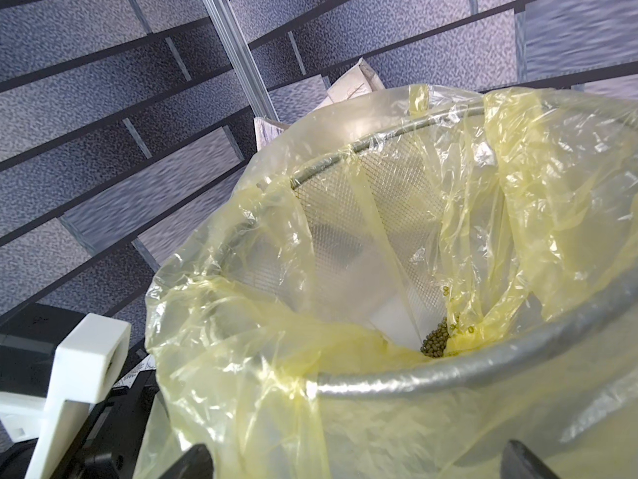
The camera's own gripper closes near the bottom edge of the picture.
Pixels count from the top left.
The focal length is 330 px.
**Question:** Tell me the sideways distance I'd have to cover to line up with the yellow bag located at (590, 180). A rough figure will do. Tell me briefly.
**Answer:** About 13 centimetres to the right.

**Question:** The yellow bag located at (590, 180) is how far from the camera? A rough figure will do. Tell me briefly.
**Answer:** Close to 18 centimetres.

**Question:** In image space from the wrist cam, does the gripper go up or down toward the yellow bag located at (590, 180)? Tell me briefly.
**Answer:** Up in the wrist-cam view.

